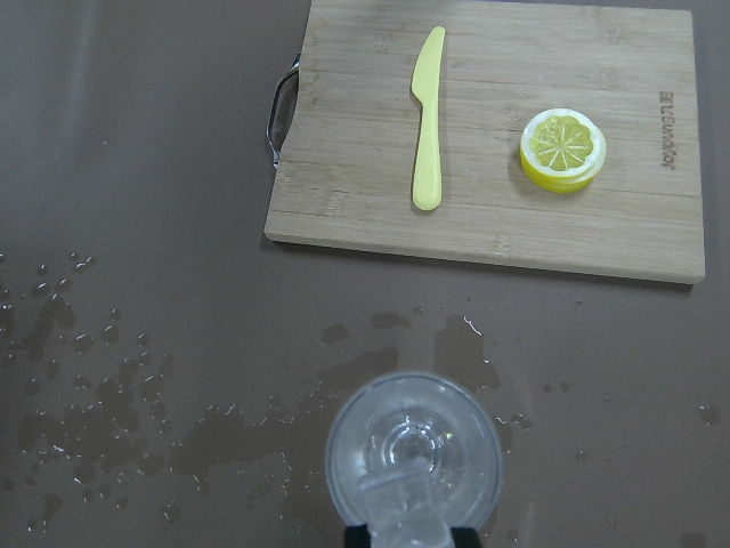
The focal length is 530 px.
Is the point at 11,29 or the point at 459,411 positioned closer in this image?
the point at 459,411

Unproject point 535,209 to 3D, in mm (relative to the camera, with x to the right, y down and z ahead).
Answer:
(129, -48, 404)

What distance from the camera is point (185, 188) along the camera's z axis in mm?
455

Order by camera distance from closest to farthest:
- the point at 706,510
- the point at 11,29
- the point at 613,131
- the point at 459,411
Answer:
1. the point at 459,411
2. the point at 706,510
3. the point at 613,131
4. the point at 11,29

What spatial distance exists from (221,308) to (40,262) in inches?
6.60

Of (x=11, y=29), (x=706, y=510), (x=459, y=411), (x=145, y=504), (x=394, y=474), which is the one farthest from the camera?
(x=11, y=29)

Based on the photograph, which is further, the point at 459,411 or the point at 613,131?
the point at 613,131

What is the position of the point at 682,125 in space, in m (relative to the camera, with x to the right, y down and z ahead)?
(0.248, -0.116, 0.413)

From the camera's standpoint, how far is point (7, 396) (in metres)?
0.413

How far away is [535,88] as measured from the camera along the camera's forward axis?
43.6 centimetres

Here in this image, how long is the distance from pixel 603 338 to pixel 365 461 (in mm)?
264

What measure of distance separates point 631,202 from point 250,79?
13.44 inches

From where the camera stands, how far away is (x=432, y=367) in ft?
1.286

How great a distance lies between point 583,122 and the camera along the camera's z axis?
0.399 m

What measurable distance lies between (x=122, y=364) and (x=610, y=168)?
0.410 meters

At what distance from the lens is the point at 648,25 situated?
0.445 m

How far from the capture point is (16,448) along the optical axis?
1.314 feet

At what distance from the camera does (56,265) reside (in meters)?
0.444

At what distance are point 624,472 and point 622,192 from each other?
202mm

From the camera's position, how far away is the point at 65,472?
0.392 meters

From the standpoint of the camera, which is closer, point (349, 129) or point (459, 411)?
point (459, 411)

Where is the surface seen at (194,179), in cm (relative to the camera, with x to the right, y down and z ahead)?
(-14.9, -8.0, 45.7)

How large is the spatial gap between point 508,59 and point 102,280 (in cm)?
38.7
